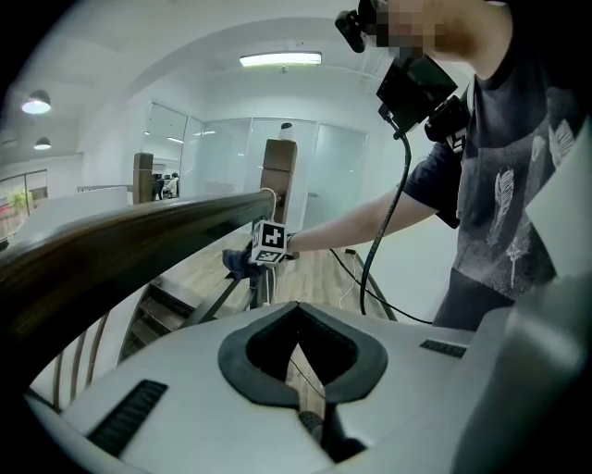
Quick one: point (207, 188) or point (388, 160), which is farther out from the camera?
[A] point (207, 188)
[B] point (388, 160)
-> [A]
Quick one: point (185, 267) or point (314, 160), which is farther out from the camera?
[A] point (314, 160)
[B] point (185, 267)
-> [A]
Looking at this photo, what's the depth of point (351, 124)?
[A] 3.98 m
[B] 1.92 m
-> [B]
I want to know how far point (185, 267) is from point (354, 163).
[A] 1.96 m
[B] 1.31 m
[C] 2.92 m
-> [C]
What's the straight distance from point (351, 124) over to point (388, 160)?
[A] 1.53 m
[B] 0.92 m
-> [B]
Where along the depth axis is point (354, 163), counting from the camera?
[A] 2.15 m
[B] 1.17 m
[C] 3.95 m
[D] 7.26 m
-> [A]
